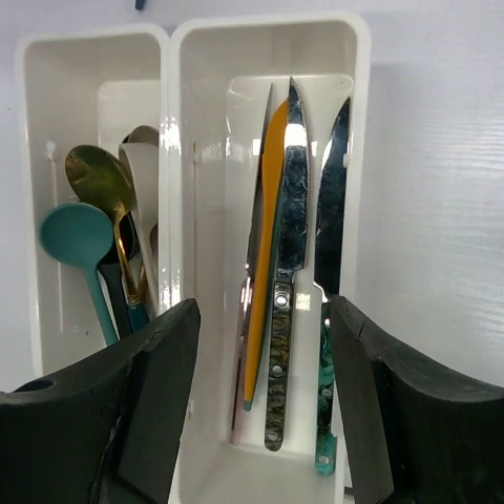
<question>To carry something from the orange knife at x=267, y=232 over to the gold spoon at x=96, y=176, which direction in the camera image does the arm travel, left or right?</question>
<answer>left</answer>
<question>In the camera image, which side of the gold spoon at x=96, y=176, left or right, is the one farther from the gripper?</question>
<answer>left</answer>
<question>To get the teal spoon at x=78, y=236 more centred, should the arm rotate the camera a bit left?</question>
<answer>yes</answer>
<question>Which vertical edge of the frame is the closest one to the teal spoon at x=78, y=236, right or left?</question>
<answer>left</answer>
